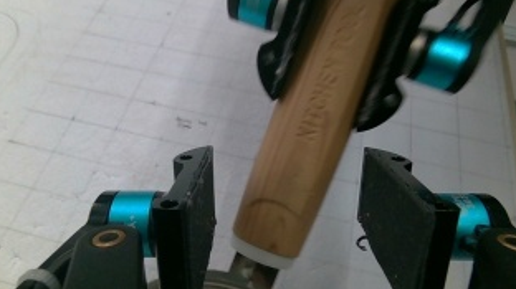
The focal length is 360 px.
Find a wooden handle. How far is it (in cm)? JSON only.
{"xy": [310, 127], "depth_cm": 9.5}
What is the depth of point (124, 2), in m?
0.22
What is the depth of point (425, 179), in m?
0.17
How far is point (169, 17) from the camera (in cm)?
21.8
